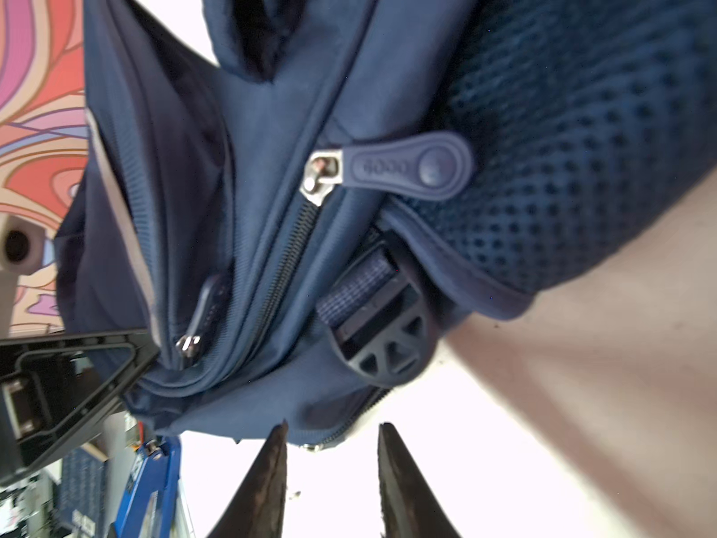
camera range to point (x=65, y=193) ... 46.3 cm
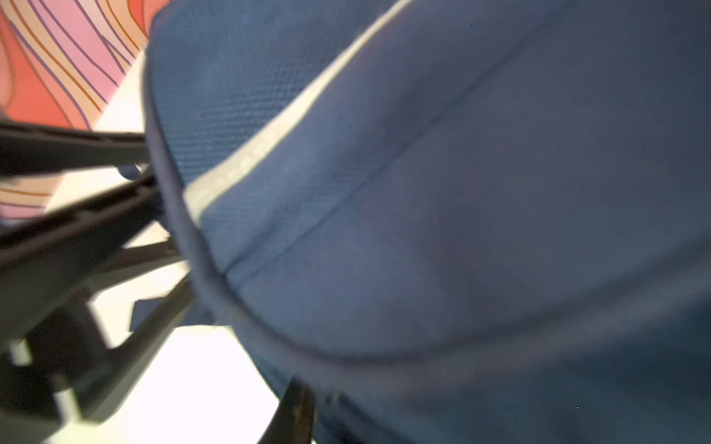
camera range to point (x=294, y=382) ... 7.6 cm
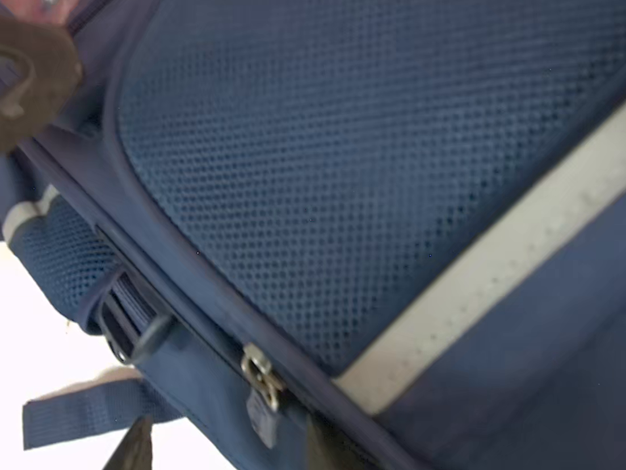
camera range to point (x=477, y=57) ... 8.9 cm
